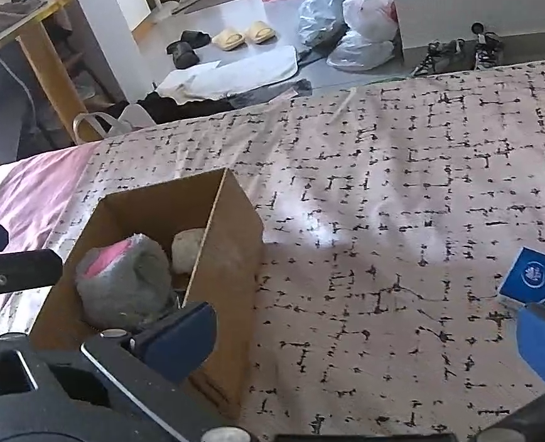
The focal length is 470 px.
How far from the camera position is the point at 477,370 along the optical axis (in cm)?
30.5

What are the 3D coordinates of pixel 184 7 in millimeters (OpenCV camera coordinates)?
(-669, -1469, 3012)

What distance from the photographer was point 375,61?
153.7 centimetres

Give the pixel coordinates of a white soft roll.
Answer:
(188,247)

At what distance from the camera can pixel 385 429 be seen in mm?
290

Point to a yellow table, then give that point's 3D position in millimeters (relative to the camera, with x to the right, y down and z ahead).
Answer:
(18, 29), at (-514, -353, 764)

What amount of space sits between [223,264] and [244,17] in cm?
236.9

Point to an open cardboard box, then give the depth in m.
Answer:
[232, 243], 0.390 m

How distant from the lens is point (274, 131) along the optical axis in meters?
0.62

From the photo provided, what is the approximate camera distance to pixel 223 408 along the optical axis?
1.050 ft

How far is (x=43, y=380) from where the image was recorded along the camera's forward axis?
0.241ft

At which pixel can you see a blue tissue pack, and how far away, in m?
(540, 281), 0.309 m

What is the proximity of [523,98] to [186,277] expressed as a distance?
1.397 feet

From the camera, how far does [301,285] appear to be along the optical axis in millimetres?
428

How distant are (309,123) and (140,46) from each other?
93.51 inches

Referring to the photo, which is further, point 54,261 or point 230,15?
point 230,15

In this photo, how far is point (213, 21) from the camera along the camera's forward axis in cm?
256.8

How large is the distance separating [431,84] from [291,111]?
0.642ft

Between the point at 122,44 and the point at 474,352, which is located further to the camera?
the point at 122,44

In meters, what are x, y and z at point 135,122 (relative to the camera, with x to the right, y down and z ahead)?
(-0.401, -0.274, 1.290)

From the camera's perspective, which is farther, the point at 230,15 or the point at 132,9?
the point at 132,9
